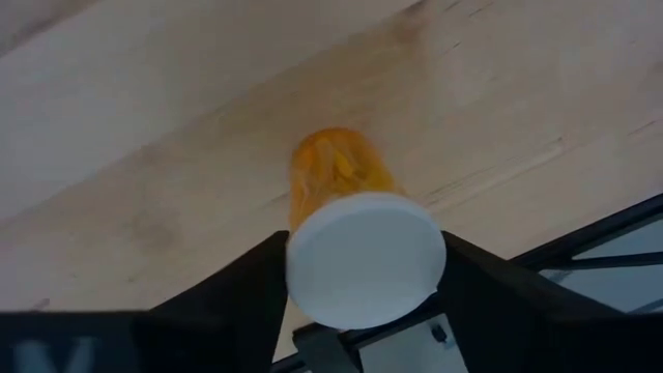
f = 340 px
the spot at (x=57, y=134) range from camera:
128 mm.
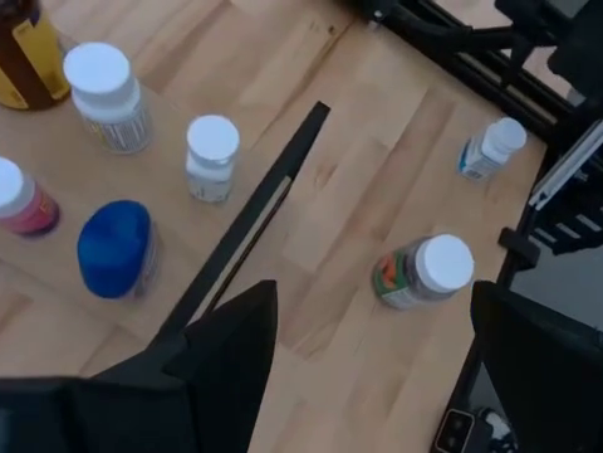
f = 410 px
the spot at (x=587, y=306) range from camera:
1480 mm.
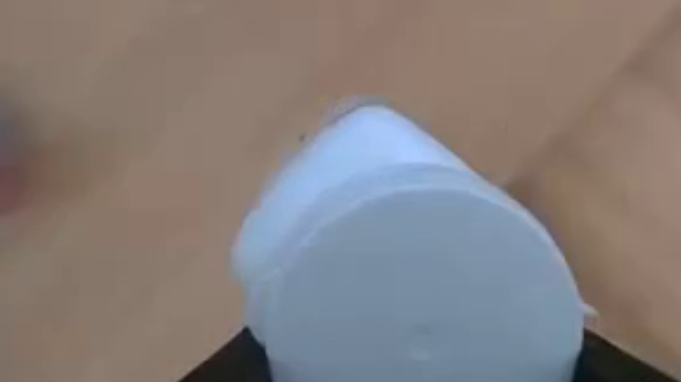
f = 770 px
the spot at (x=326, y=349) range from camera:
93 mm.
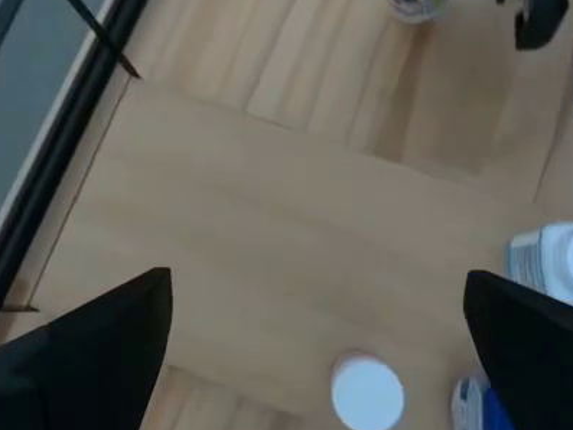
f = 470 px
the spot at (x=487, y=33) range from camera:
412 mm.
